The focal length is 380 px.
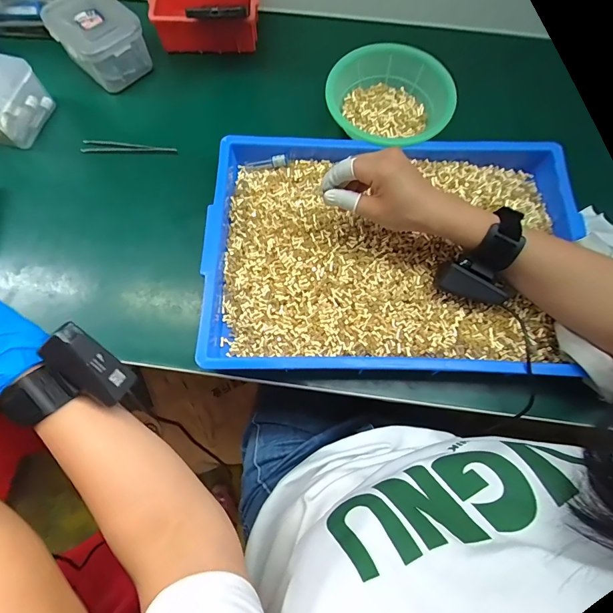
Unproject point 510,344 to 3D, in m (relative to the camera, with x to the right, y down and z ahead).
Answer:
(0.220, 0.041, 0.405)

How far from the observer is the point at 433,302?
1.363 ft

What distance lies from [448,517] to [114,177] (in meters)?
0.532

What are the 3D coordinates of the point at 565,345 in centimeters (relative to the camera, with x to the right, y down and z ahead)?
(26.6, 4.0, 38.7)

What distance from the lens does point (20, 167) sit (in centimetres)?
50.6

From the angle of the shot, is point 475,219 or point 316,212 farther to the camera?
point 316,212

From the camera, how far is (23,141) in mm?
513

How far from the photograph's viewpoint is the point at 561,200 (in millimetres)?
469

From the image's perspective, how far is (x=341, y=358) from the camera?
0.388 m

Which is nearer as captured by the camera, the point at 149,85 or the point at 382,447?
the point at 382,447

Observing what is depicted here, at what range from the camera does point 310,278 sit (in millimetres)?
422

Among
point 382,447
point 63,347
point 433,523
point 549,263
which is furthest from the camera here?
point 382,447

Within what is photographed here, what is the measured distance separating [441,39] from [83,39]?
0.476 m

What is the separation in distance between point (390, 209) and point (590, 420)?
0.311 m

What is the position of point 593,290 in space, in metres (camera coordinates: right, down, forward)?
(0.277, -0.016, 0.362)

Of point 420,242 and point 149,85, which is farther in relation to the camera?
point 149,85

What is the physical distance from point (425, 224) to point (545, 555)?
0.266m

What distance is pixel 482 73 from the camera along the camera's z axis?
44.9cm

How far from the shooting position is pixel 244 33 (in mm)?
548

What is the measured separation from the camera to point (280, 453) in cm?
50.9

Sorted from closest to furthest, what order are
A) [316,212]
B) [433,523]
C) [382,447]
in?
1. [433,523]
2. [382,447]
3. [316,212]

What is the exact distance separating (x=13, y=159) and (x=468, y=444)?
0.650 meters
